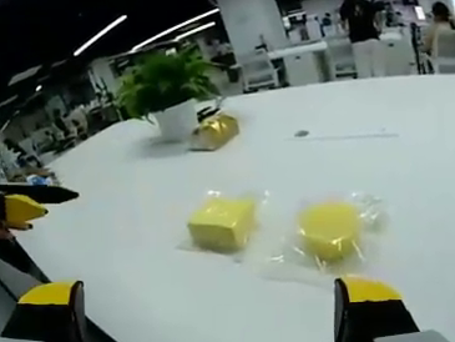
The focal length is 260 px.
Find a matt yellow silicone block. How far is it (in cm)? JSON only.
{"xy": [222, 225], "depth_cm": 35.5}
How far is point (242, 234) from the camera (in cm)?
36.1
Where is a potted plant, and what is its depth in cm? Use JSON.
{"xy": [163, 87], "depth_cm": 77.5}
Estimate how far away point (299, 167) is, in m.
0.503
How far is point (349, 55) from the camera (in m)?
2.525
